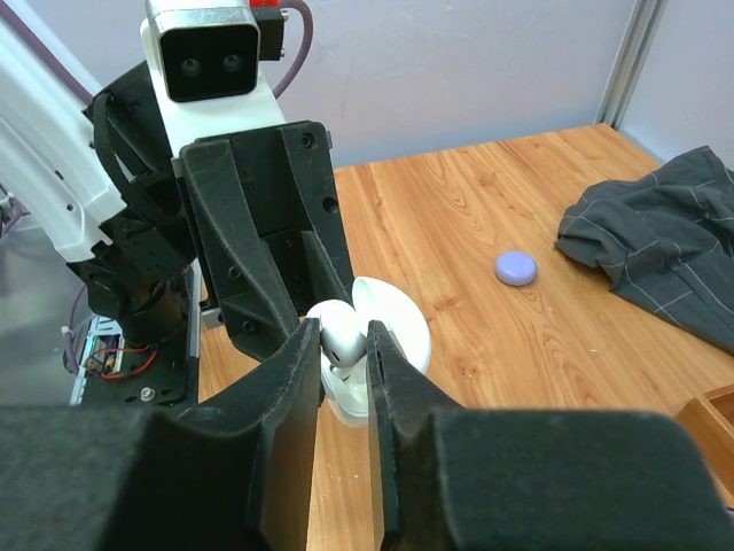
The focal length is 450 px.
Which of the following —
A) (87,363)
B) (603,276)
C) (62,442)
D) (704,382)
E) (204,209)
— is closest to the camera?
(62,442)

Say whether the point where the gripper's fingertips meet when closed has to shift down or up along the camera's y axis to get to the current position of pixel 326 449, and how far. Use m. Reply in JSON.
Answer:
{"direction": "down", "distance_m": 0.142}

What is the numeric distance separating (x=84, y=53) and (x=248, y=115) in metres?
0.512

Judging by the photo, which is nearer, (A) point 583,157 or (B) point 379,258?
(B) point 379,258

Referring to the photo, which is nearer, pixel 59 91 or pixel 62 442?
pixel 62 442

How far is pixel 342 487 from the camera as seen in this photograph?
0.383 metres

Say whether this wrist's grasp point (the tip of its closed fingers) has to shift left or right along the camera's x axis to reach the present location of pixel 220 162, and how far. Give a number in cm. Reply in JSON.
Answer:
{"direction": "left", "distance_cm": 5.6}

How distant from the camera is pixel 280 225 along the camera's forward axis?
227 mm

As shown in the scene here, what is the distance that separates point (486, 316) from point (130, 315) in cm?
37.7

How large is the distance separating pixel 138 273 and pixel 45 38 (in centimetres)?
19.0

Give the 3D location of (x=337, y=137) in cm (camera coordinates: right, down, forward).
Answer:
(-4.3, -22.3, 73.4)

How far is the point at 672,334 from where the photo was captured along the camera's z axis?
1.554 ft

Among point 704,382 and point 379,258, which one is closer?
point 704,382

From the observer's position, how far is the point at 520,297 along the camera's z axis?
0.521m

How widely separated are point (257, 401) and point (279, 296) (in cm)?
10.6

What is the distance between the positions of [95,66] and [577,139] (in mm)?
744

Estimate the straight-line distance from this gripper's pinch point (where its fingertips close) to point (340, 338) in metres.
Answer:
0.008

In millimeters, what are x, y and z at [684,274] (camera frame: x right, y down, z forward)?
(356, 3, 490)

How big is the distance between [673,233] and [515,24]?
0.390 m

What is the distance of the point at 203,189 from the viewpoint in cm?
19.1

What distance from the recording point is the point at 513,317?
501 mm

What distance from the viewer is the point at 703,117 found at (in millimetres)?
637

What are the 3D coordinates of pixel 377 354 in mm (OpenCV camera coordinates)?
(4, 20, 111)

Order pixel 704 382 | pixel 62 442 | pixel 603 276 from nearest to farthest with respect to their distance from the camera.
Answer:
pixel 62 442
pixel 704 382
pixel 603 276

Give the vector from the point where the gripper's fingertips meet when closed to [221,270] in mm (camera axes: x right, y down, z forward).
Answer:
(-62, -21, 66)

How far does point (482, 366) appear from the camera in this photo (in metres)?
0.459

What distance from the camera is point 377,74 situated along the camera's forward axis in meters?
0.675
